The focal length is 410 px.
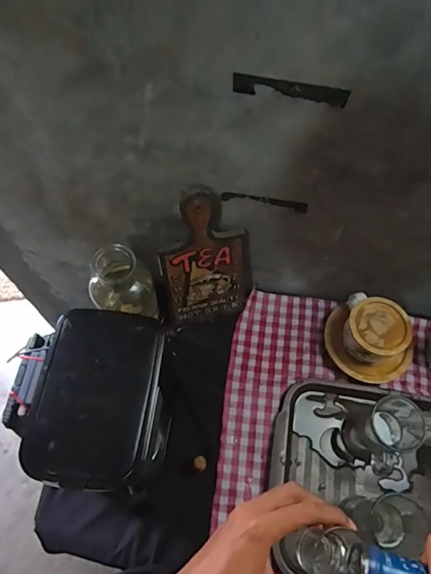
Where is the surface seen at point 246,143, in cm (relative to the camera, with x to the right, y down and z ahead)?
(3.8, -17.6, 50.3)

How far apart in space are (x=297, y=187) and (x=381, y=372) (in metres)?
0.374

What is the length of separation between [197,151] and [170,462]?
0.475 meters

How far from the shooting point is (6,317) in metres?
1.579

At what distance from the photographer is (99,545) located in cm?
61.4

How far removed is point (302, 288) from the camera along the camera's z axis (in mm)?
805

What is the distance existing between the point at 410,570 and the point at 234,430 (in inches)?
16.57

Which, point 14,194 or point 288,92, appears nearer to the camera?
point 288,92

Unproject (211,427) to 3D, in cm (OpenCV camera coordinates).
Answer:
(-0.7, 24.4, 71.6)

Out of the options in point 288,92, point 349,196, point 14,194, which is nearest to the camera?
point 288,92

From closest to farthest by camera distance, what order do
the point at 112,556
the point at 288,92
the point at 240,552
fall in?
the point at 240,552 < the point at 288,92 < the point at 112,556

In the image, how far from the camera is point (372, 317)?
0.683 metres

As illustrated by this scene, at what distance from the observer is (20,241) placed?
822 mm

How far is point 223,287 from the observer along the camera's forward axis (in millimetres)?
730

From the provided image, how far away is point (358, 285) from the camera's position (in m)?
0.745

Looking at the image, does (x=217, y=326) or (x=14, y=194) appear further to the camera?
(x=217, y=326)

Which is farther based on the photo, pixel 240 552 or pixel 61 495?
pixel 61 495

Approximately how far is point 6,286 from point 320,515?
191.9 centimetres

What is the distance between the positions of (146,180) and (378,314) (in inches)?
17.03

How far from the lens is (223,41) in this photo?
0.395m

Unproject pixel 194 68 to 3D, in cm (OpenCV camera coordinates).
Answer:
(-2.1, -22.8, 42.9)

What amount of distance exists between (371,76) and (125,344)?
0.389 metres

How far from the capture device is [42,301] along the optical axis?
101.6 cm
